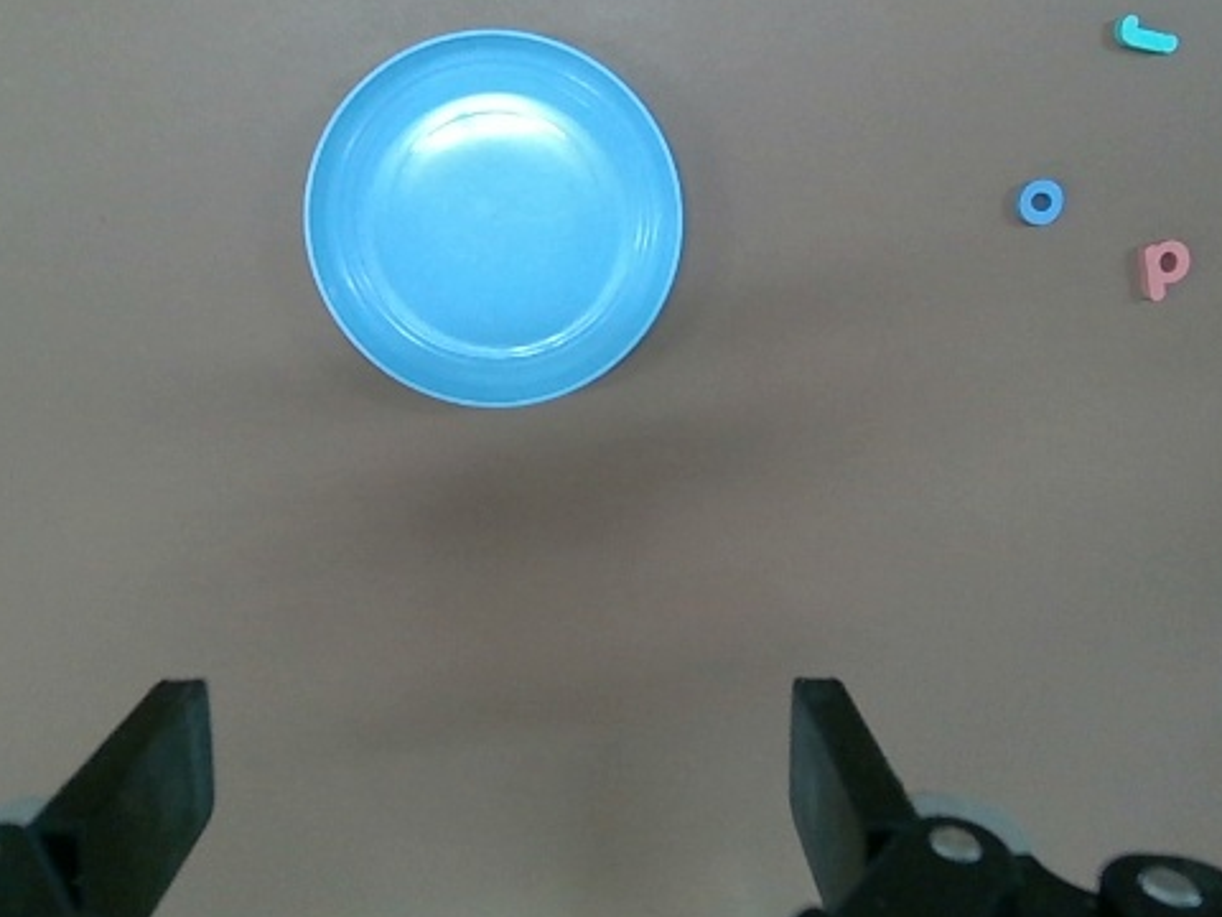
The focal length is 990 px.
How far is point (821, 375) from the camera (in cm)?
56.1
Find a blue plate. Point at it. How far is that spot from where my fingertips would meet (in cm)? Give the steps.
Where the fingertips would meet: pixel (503, 700), depth ≈ 16.4 cm
Blue plate: pixel (492, 202), depth ≈ 53.2 cm
Forward = object depth − fingertip depth = 53.2 − 16.4 = 36.8 cm
Right of the fingertips ≈ -2.9 cm
Down from the fingertips ≈ -12.9 cm
Distance = √(forward² + right² + down²) = √(36.8² + (-2.9)² + (-12.9)²) = 39.1 cm
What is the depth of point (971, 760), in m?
0.608
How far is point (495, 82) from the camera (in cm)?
51.8
